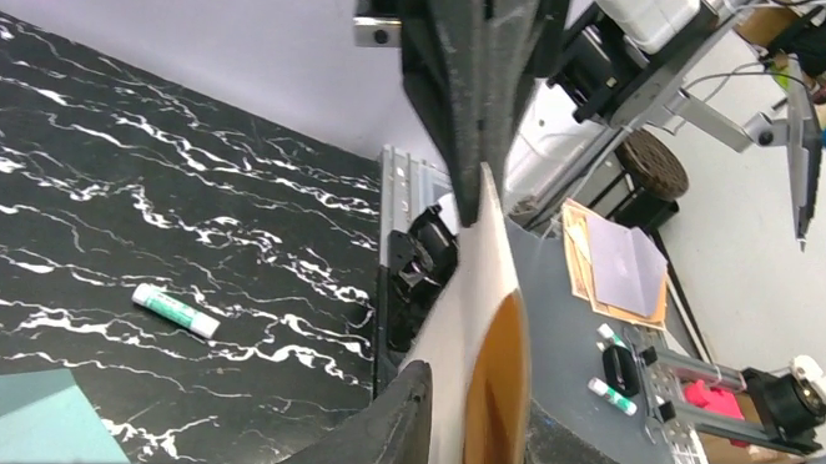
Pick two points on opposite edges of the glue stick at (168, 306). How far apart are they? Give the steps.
Real size ≈ 8.3 cm
Endpoints: (134, 289), (214, 330)
Size in the image = √((214 - 134)² + (330 - 289)²) = 90 px
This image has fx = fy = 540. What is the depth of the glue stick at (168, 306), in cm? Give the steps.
Distance = focal length · real size / size in the image = 540 · 8.3 / 90 = 49.8 cm
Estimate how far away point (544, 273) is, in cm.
93.9
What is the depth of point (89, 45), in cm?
68.3
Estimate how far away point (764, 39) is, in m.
2.808
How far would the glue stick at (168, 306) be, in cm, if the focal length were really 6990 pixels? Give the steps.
Distance = focal length · real size / size in the image = 6990 · 8.3 / 90 = 644.6 cm
